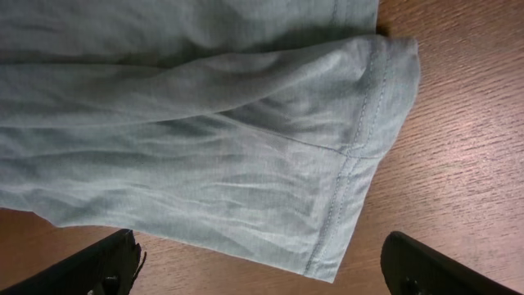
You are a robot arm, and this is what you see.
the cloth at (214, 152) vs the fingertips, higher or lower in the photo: higher
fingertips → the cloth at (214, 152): 0.08 m
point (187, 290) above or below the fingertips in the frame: below
